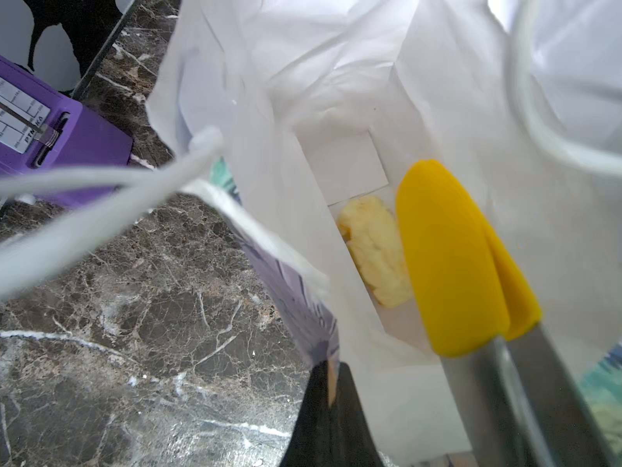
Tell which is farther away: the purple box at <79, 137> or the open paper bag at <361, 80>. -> The purple box.
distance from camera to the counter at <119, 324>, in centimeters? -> 27.4 centimeters.
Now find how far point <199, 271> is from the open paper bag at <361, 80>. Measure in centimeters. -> 24.0 centimeters.
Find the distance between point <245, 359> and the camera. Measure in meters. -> 0.283 meters.
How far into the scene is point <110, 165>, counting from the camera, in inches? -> 11.5 inches.
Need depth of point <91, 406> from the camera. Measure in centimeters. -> 25.9 centimeters.
